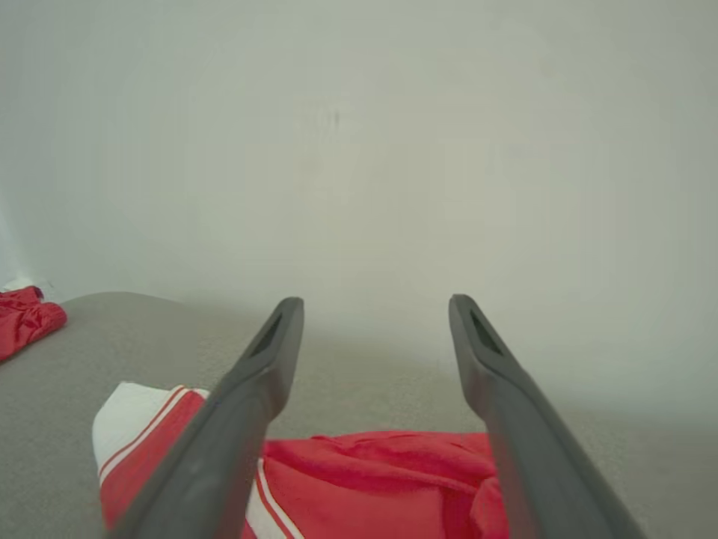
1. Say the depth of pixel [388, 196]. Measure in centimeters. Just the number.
47.0
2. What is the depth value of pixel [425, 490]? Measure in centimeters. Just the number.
21.7
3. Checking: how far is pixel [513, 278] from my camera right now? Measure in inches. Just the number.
17.0
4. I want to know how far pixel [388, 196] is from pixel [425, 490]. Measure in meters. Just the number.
0.342
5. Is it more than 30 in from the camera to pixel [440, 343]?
no
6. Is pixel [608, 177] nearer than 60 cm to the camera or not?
yes
